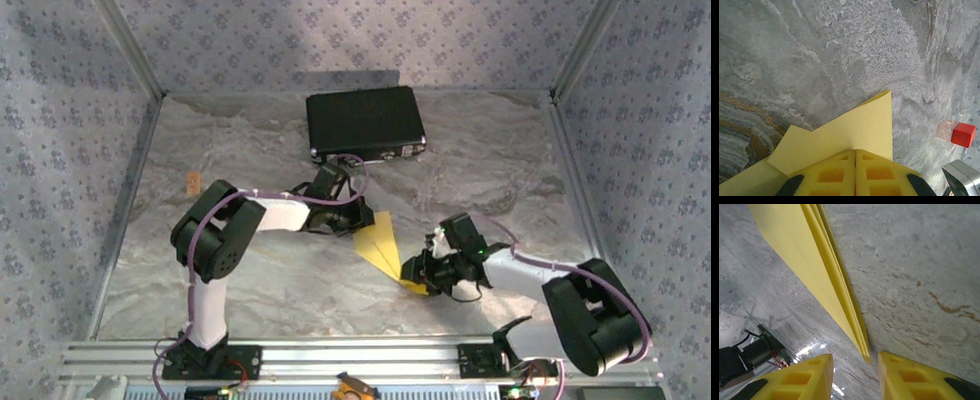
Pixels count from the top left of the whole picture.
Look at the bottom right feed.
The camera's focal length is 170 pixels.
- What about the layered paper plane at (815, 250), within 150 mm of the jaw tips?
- yes
